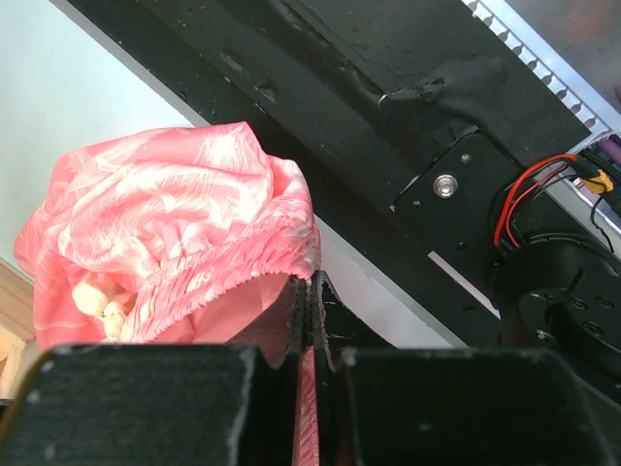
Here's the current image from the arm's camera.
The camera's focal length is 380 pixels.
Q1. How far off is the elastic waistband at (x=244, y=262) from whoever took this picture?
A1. 15.6 centimetres.

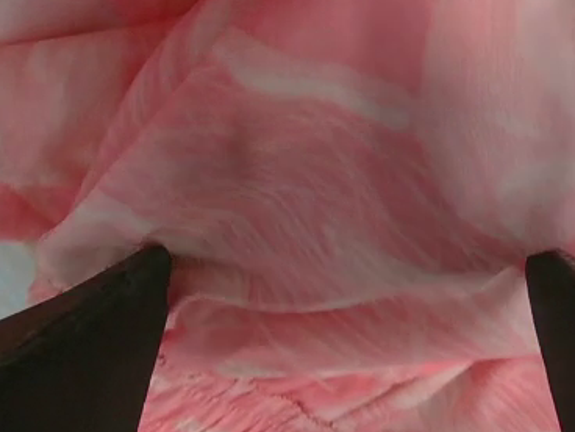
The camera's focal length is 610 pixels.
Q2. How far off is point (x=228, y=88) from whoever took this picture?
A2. 11.8 centimetres.

